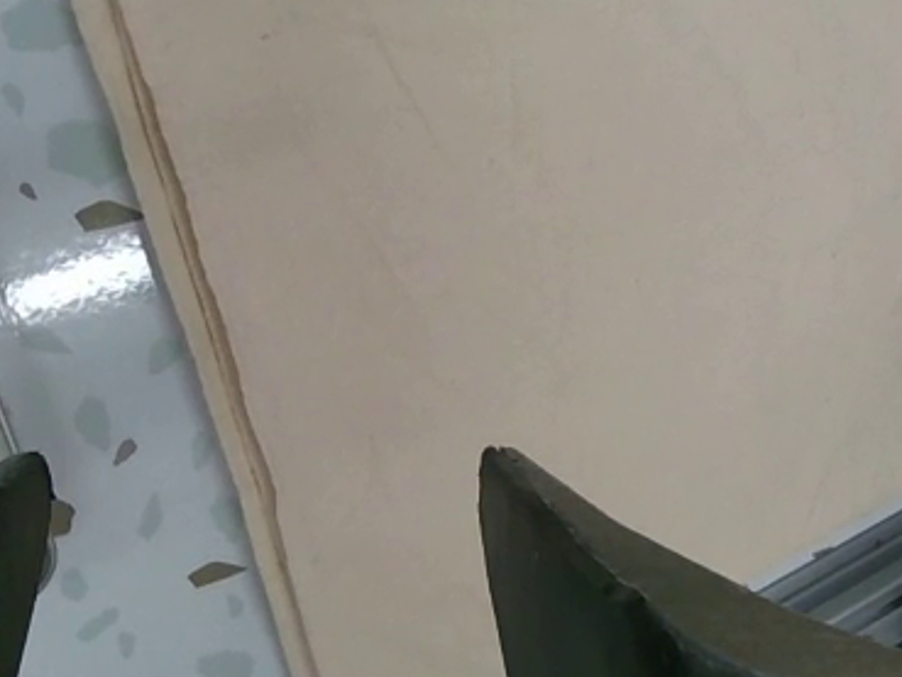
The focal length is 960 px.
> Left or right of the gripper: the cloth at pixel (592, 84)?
right
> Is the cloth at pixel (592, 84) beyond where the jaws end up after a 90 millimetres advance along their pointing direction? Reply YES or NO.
YES
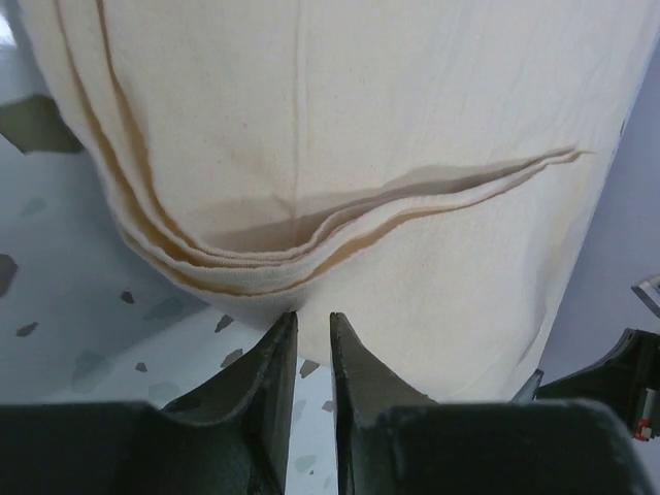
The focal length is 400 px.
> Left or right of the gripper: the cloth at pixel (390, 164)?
right
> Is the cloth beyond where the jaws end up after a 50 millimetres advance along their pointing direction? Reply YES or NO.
YES
